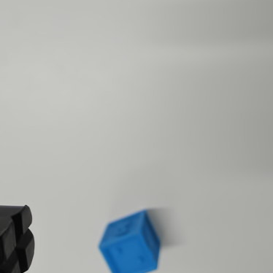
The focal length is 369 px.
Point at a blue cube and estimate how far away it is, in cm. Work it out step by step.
Pixel: (130, 245)
Opposite edges: (103, 257), (157, 236)
Size in the image = √((157 − 103)² + (257 − 236)²) = 58 px
True size ≈ 7.0 cm
Distance from the camera = focal length × true size / size in the image = 369 × 7.0 / 58 = 44.5 cm
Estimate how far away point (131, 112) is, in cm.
44.3
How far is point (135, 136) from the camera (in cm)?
45.0
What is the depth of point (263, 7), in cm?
41.3
